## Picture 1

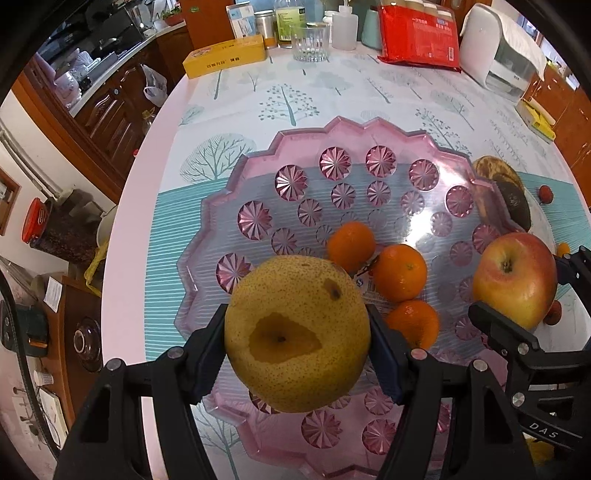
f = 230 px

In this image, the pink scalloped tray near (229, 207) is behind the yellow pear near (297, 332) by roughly 7.6 cm.
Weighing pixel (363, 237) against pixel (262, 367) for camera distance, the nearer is pixel (262, 367).
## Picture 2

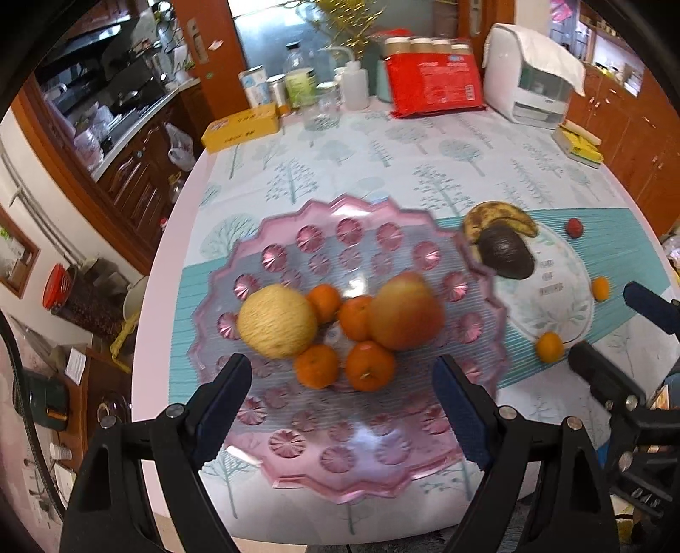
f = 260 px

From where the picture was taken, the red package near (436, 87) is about 43.4 cm away.
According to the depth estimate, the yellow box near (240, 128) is 48.5 cm from the camera.
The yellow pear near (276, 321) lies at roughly 19.1 cm from the camera.
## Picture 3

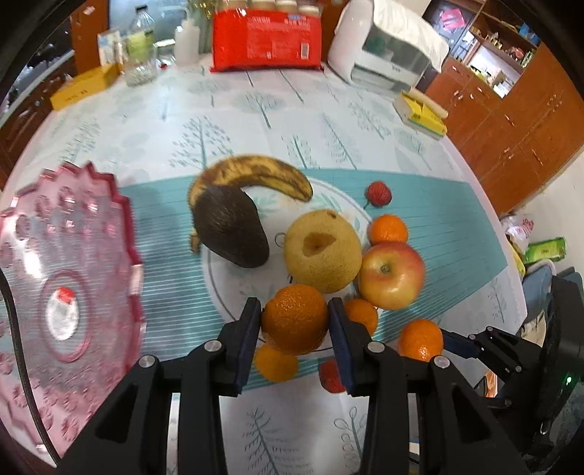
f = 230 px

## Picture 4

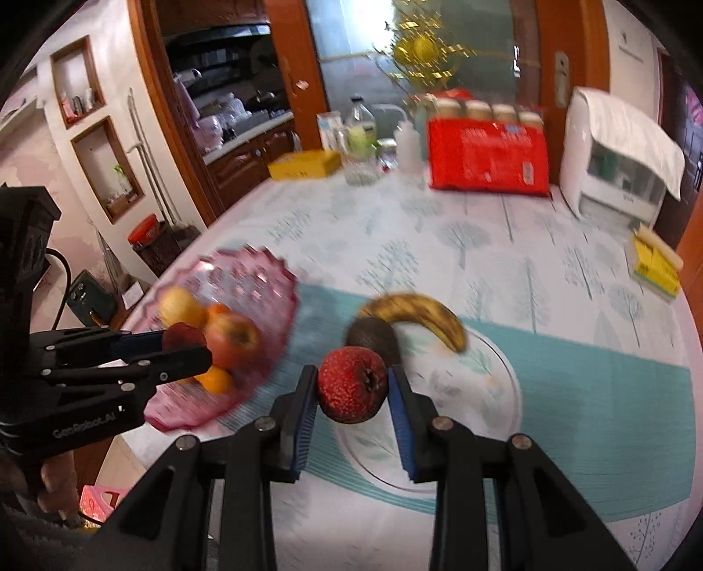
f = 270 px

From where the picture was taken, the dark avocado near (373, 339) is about 26.2 cm away.
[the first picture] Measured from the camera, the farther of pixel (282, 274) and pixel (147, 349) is pixel (147, 349).
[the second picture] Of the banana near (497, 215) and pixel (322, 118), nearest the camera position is the banana near (497, 215).
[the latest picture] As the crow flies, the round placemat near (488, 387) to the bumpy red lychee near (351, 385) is 21.8 cm.
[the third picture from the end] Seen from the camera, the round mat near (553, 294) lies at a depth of 25.7 cm.
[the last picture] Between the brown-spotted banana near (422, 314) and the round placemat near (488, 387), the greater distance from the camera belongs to the brown-spotted banana.
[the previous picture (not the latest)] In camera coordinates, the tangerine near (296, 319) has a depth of 10.7 cm.
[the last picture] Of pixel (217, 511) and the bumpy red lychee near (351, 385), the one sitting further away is pixel (217, 511).
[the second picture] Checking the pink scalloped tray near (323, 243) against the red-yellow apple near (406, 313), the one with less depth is the red-yellow apple.
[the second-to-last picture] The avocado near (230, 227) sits 17.1 cm from the camera.
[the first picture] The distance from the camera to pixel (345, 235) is 16.5 cm.
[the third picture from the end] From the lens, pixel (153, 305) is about 31.7 cm away.
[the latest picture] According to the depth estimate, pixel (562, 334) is 27.1 cm from the camera.
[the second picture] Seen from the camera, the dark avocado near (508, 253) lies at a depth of 24.3 cm.
